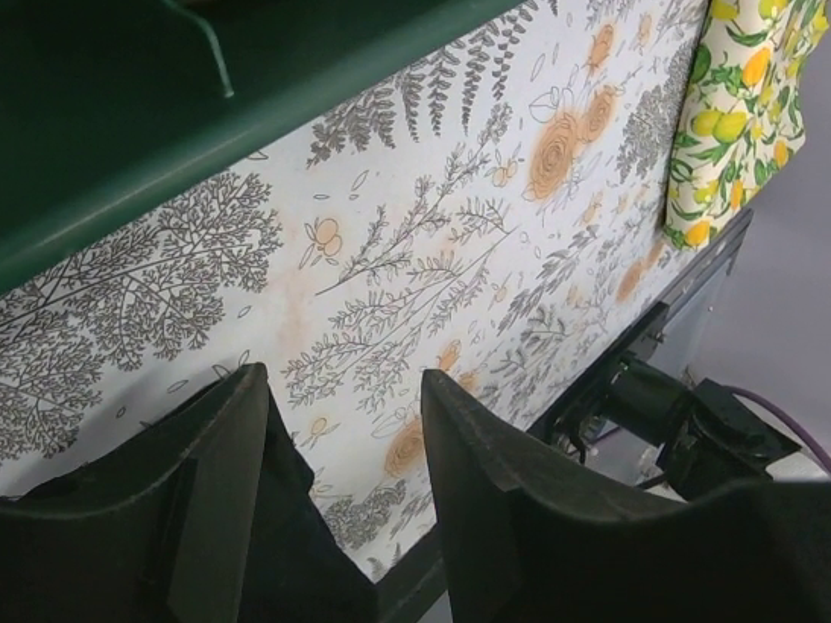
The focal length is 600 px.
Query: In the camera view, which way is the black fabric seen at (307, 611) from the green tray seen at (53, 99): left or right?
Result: right
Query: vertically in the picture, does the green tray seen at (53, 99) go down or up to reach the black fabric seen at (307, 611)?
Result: down
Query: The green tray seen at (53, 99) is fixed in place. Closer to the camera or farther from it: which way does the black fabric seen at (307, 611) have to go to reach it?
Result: closer
